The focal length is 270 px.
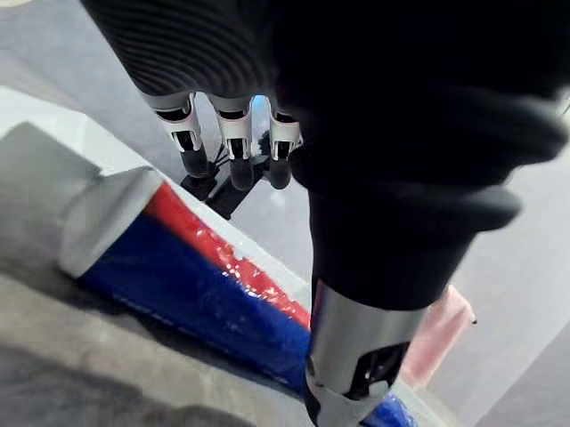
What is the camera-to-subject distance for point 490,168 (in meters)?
0.047

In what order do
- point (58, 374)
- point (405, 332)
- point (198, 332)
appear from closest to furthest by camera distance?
point (58, 374)
point (405, 332)
point (198, 332)

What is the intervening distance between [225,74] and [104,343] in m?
0.069

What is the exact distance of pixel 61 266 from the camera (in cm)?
7.2

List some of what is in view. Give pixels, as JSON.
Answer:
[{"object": "tube", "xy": [187, 279]}]

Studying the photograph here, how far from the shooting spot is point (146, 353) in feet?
0.226

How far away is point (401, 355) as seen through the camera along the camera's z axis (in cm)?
7.9

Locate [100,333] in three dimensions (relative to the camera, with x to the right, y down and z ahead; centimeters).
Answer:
(-4.5, 2.6, 6.4)

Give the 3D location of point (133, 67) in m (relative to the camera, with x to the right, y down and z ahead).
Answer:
(-0.038, -0.038, 0.066)

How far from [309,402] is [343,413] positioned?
0.038ft

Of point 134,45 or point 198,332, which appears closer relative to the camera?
point 134,45

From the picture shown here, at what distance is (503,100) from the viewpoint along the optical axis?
4.3 centimetres

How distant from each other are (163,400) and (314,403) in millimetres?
51

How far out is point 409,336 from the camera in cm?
7.6

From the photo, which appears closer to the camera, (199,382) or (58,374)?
(58,374)

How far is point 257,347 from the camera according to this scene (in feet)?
0.330

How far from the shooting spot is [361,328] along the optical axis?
71 millimetres

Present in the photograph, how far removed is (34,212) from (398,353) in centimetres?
11.5
